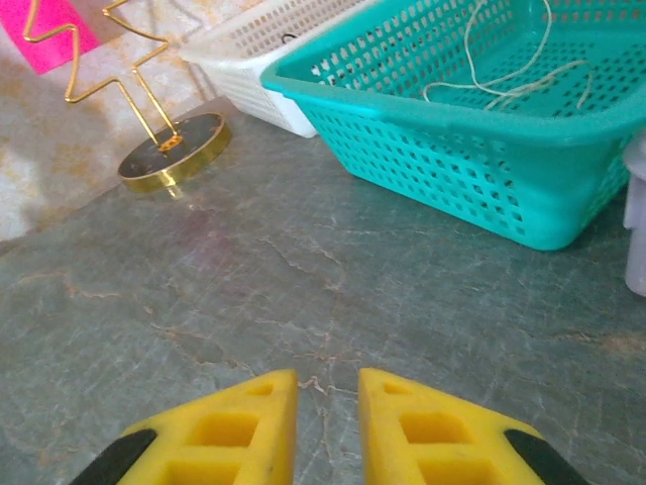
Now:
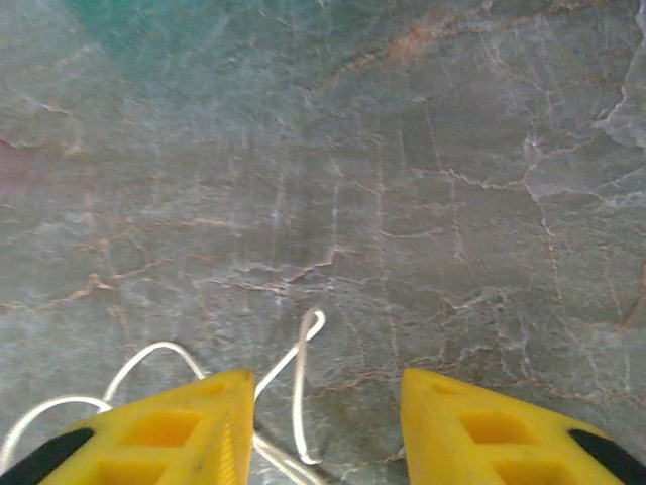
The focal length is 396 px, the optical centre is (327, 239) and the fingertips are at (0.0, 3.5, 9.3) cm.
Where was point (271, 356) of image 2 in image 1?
out of view
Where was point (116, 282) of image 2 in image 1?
[331, 391]
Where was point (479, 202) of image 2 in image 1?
out of view
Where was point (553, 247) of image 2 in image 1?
out of view
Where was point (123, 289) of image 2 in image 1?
[334, 399]
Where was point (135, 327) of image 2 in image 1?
[333, 432]
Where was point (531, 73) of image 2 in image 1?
out of view
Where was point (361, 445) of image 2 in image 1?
out of view
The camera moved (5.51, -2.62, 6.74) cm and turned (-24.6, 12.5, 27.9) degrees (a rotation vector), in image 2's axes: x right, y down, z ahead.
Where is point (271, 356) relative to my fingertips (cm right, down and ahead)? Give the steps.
In image 1: out of view, so can't triangulate
Depth ≈ 12.5 cm
Right of the camera = (x − centre x) × depth ÷ focal length = (271 − 327) × 12.5 ÷ 396 = -1.8 cm
Down from the camera = (y − centre y) × depth ÷ focal length = (356 − 239) × 12.5 ÷ 396 = 3.7 cm
From the fingertips = (right, down, depth) − fingertips = (-1.8, 3.7, 12.5) − (0.0, 3.5, 9.3) = (-1.8, 0.2, 3.2) cm
Between the fingers? no
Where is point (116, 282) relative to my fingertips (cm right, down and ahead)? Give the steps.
In image 1: (331, 391)
Lens distortion: small
Corrected for the turn = (331, 391) rotated by (24.6, -12.5, -27.9) degrees = (276, 222)
Shift in x = 276 − 116 = 160 px
Pixels from centre = 276 − 327 = -51 px
Depth = (focal length × move right − pixels from centre × move ahead) ÷ shift = (396 × 5.51 − (-51) × 6.74) ÷ 160 = (2181.96 − (-343.74)) ÷ 160 = 2525.7 ÷ 160 = 15.8 cm
Right of the camera = (x − centre x) × depth ÷ focal length = (116 − 327) × 15.8 ÷ 396 = -8.4 cm
Down from the camera = (y − centre y) × depth ÷ focal length = (282 − 239) × 15.8 ÷ 396 = 1.7 cm
From the fingertips = (right, down, depth) − fingertips = (-8.4, 1.7, 15.8) − (0.0, 3.5, 9.3) = (-8.4, -1.8, 6.5) cm
Between the fingers? no
